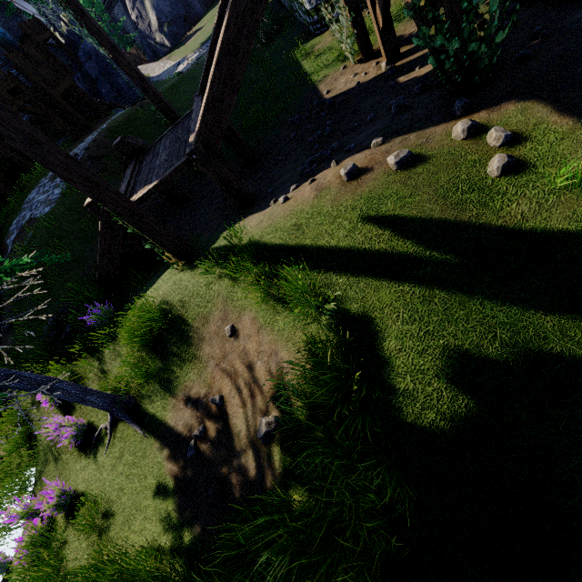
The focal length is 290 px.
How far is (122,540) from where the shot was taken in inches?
180

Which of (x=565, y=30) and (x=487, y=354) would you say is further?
(x=565, y=30)

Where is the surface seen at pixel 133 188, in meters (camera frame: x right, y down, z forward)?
(-4.09, -2.65, 7.55)

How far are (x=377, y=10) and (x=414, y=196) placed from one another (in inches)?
250

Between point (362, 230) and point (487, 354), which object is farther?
point (362, 230)

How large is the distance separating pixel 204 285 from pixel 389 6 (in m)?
7.81

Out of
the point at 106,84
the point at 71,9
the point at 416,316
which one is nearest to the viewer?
the point at 416,316

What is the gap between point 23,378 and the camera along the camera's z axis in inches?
186

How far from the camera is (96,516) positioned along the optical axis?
16.9 feet

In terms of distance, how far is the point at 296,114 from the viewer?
10148mm

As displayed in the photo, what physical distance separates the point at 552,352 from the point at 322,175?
414 centimetres

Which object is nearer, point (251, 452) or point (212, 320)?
point (251, 452)

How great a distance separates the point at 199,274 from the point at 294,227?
2035 millimetres

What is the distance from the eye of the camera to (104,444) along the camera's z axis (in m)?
6.07

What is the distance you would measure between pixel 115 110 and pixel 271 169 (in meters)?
22.2

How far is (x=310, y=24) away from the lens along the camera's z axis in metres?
12.7

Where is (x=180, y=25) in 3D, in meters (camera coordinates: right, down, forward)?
(-14.51, -34.81, 38.22)

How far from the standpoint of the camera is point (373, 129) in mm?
5688

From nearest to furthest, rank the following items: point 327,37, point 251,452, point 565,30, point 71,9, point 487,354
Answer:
point 487,354
point 251,452
point 565,30
point 71,9
point 327,37

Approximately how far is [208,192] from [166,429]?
24.8 feet

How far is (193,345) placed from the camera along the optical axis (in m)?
5.50

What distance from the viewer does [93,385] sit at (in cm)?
696

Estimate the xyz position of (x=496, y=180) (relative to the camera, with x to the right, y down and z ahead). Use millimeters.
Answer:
(2629, -1416, 3730)
